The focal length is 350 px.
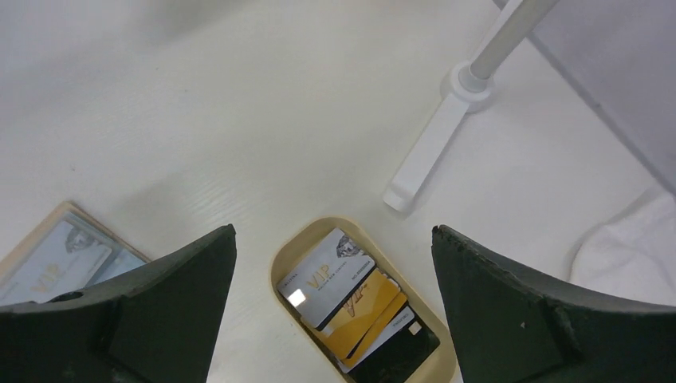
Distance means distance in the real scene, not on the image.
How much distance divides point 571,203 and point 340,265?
289mm

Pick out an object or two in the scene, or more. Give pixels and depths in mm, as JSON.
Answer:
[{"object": "card holder", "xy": [95, 224], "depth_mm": 332}, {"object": "white-grey card", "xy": [51, 264], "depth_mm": 310}, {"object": "oval tan tray", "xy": [281, 258], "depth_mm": 321}]

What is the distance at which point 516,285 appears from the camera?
0.269 feet

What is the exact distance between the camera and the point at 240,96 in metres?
0.390

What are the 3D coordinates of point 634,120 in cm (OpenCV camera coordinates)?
(38.9, -9.4, 44.6)

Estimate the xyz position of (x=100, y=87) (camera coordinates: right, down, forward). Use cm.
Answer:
(-25.7, -11.5, 37.2)

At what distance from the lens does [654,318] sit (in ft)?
0.149

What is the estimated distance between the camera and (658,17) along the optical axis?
1.226 ft

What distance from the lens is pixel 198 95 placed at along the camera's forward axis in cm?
38.4

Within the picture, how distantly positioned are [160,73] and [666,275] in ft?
1.958

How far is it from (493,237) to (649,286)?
16.3cm

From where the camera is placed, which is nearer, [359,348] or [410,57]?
[359,348]

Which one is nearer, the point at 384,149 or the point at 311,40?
the point at 384,149

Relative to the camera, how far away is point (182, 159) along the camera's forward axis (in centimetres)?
36.1

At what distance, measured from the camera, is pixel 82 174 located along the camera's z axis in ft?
1.133

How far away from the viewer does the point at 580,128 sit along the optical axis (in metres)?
0.437

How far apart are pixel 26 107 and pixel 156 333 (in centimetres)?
40.9

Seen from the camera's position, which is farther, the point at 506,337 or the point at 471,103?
the point at 471,103
